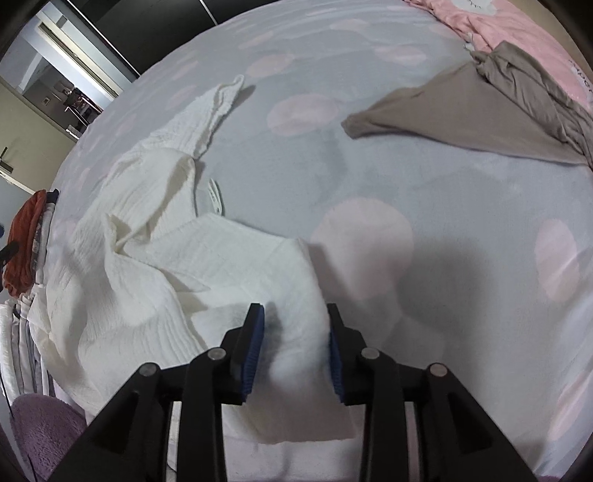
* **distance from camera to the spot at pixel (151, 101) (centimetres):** 37.1
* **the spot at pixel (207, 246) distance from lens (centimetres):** 16.9
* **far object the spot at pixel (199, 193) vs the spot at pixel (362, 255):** spot at pixel (199, 193)
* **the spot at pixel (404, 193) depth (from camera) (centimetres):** 15.4
